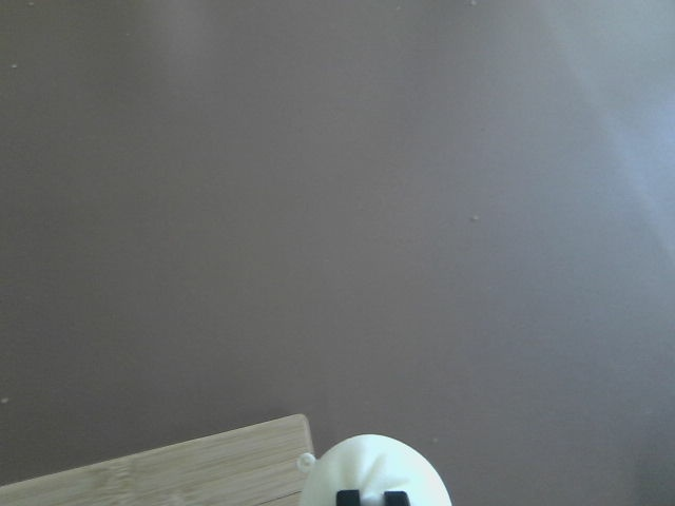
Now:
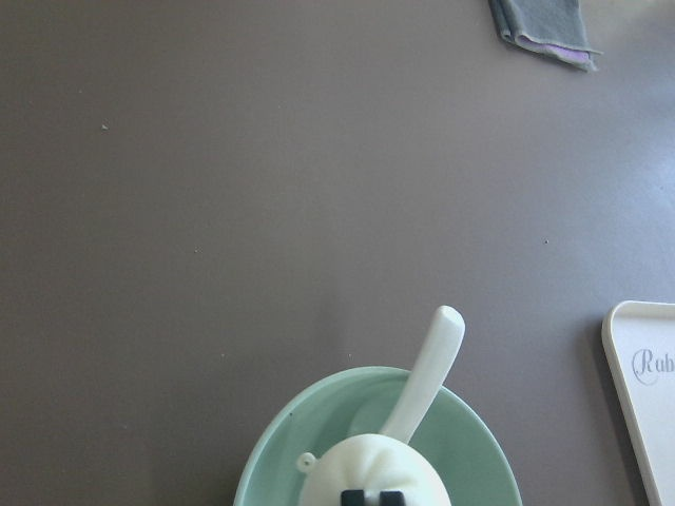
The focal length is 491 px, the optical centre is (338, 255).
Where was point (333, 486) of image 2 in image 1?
moved
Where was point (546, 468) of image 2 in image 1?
out of view
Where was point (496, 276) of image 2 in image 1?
out of view
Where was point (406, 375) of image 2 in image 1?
out of view
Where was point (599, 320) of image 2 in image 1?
out of view
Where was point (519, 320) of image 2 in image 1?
out of view
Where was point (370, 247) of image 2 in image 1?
out of view
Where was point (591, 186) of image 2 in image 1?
out of view
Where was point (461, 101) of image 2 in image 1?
out of view
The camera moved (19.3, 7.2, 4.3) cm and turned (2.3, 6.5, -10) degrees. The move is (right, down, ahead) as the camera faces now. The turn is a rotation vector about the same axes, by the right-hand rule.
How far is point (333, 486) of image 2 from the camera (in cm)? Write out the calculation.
Match in image 1: it moved, so can't triangulate
Depth ~ 16.5 cm
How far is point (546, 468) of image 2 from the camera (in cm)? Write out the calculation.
Match in image 1: out of view, so can't triangulate
Depth ~ 30.8 cm
